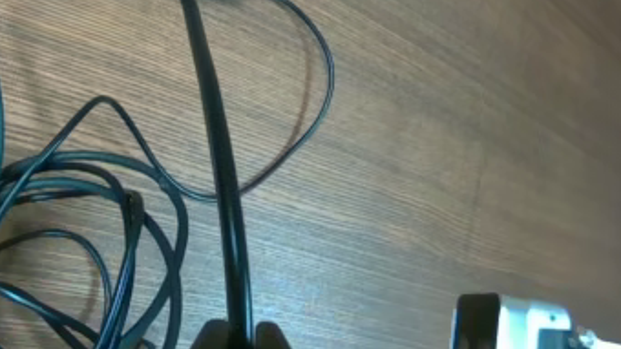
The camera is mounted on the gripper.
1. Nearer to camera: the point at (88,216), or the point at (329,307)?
Going with the point at (88,216).
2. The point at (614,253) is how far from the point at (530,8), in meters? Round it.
About 0.27 m apart.
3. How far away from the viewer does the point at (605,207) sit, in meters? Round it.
It's about 0.63 m away.
